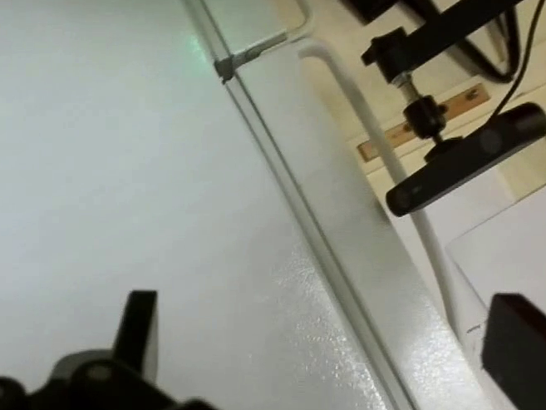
Farther one, the spot at 345,293 or the bracket at 425,118? Use a full sentence.
Of the two, the spot at 345,293 and the bracket at 425,118, the farther is the spot at 345,293.
Determine whether the spot at 50,332 is positioned at a distance of less than 100 centimetres from the camera.
yes
What's the camera depth reading for the spot at 425,358? Use a full sentence.
The camera is separated from the spot at 425,358 by 59.1 centimetres.
Checking: how far is the spot at 199,296 from the bracket at 425,118? Use a full sentence.
The distance from the spot at 199,296 to the bracket at 425,118 is 26.7 centimetres.
Quick one: depth of the spot at 199,296? Use a full sentence.
From the viewpoint of this photo, the spot at 199,296 is 60.2 centimetres away.
